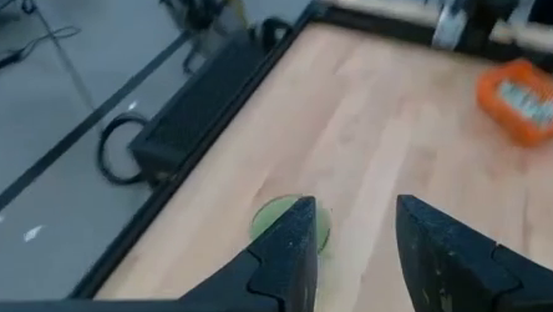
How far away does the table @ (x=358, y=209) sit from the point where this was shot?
The table @ (x=358, y=209) sits about 58.7 centimetres away.
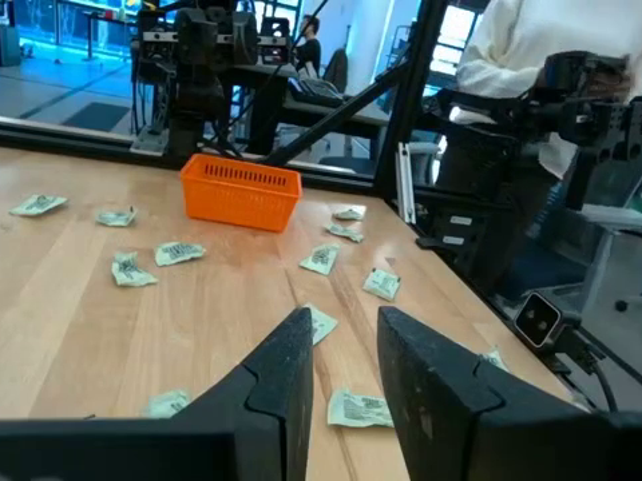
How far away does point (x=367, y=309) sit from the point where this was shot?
Point (x=367, y=309) sits about 43.6 centimetres away.
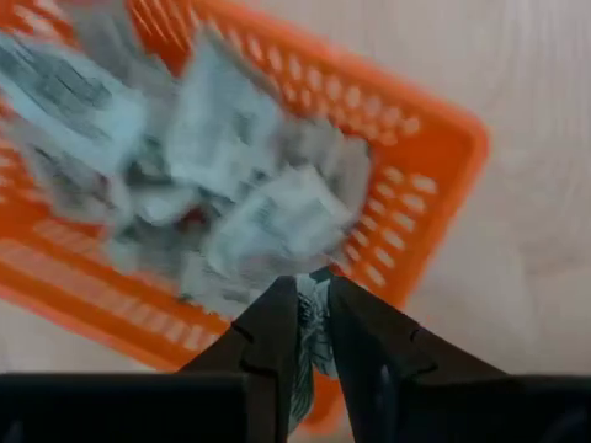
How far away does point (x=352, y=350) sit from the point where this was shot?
Point (x=352, y=350) sits about 8.4 centimetres away.
